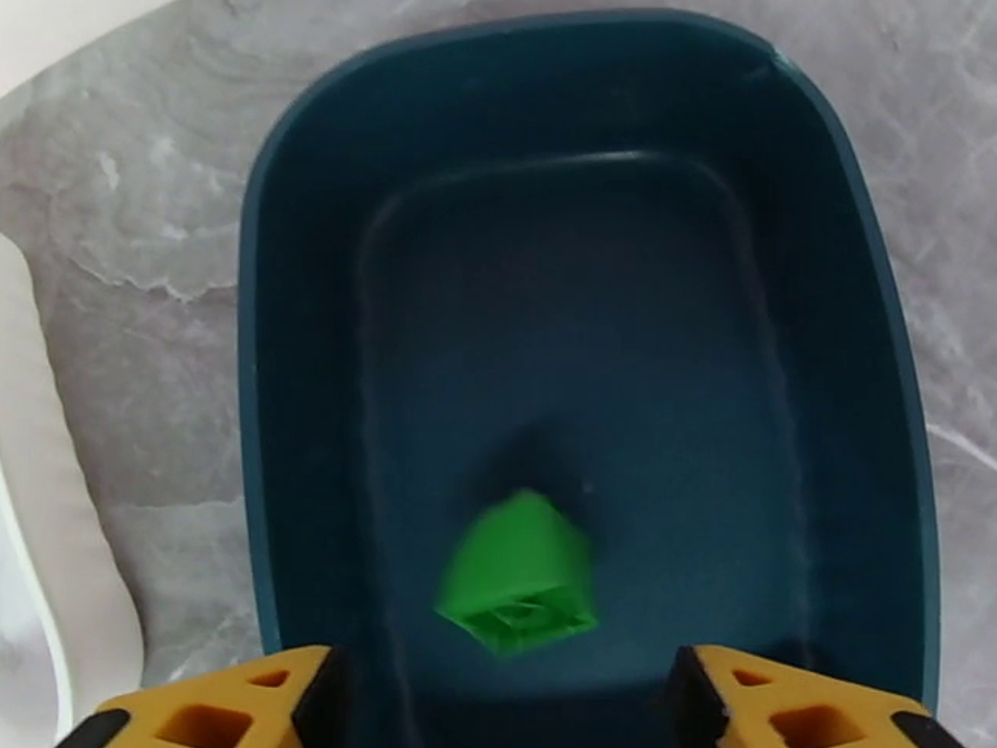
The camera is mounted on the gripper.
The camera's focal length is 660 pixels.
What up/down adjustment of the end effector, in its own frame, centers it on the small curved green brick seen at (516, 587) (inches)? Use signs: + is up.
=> -1.6
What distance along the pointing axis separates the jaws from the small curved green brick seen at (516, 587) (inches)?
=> 2.2
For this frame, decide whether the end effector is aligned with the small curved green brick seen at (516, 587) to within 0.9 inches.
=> no
